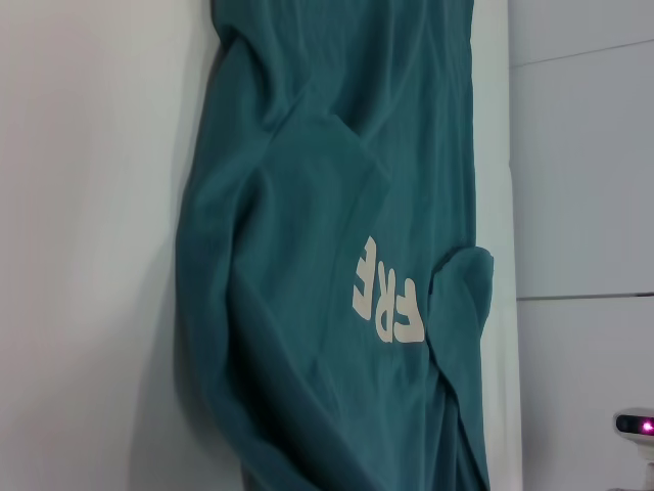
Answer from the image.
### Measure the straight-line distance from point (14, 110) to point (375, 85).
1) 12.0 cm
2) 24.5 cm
2

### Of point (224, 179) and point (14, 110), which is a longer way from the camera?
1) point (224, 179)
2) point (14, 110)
1

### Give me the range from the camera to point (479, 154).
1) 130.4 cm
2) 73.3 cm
2

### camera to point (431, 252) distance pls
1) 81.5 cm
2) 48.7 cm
2

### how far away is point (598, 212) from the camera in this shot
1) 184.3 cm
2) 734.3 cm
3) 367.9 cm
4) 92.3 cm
4

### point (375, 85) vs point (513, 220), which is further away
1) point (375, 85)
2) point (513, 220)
2

